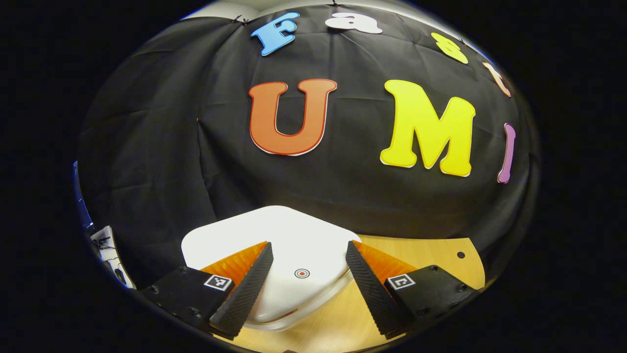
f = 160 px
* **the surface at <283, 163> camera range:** 51 centimetres
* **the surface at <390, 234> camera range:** 52 centimetres
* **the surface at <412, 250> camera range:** 44 centimetres
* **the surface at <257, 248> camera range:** 13 centimetres
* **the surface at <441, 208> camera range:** 41 centimetres
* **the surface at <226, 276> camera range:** 8 centimetres
